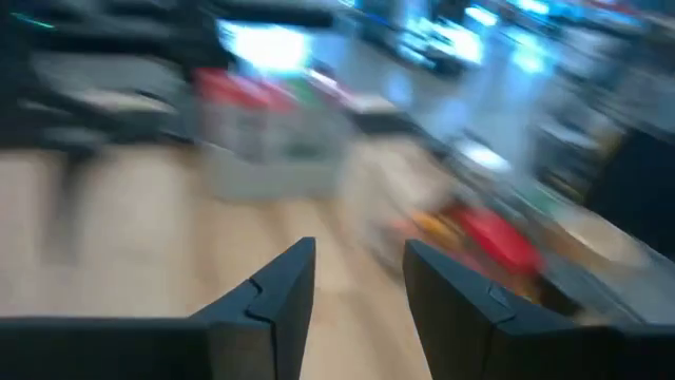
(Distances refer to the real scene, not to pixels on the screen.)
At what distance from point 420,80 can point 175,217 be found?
3.754 metres

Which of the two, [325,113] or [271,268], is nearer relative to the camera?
[271,268]

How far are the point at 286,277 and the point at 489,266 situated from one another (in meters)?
0.275

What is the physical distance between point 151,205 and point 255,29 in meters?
0.608

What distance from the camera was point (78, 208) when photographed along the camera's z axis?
1.220 feet

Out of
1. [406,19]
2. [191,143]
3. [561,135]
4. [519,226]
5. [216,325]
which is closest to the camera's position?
[216,325]

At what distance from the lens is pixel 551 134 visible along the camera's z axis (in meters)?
2.774

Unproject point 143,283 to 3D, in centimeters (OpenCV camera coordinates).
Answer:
(-17.4, 8.3, 31.0)

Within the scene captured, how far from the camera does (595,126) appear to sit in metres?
2.591

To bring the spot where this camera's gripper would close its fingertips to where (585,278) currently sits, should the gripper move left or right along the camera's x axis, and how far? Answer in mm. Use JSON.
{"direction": "right", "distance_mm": 167}

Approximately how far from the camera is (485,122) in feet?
10.181

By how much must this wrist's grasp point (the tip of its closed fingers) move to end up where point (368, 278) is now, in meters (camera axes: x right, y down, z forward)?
(0.025, 0.071, 0.250)

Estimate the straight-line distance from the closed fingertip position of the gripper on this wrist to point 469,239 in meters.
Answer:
0.243

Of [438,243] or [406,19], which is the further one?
[406,19]

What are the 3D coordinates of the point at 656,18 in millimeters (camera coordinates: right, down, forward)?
(2059, -1110, 2184)

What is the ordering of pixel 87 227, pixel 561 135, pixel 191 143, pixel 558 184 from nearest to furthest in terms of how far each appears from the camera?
pixel 87 227 < pixel 191 143 < pixel 558 184 < pixel 561 135

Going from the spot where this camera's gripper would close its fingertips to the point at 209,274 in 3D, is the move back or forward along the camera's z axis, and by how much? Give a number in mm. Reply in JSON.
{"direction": "forward", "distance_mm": 220}

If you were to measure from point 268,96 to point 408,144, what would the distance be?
32.1 centimetres

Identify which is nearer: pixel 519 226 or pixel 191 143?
pixel 519 226

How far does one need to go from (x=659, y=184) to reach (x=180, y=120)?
7.195 feet

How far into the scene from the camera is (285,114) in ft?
1.332

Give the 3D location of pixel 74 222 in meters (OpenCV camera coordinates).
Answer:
(-0.273, 0.031, 0.356)

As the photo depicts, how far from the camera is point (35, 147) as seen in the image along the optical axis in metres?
0.442

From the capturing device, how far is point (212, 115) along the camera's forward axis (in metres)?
0.381

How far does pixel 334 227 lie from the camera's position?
0.416m

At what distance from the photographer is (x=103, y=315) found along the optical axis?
0.280 metres

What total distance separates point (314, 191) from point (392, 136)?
258mm
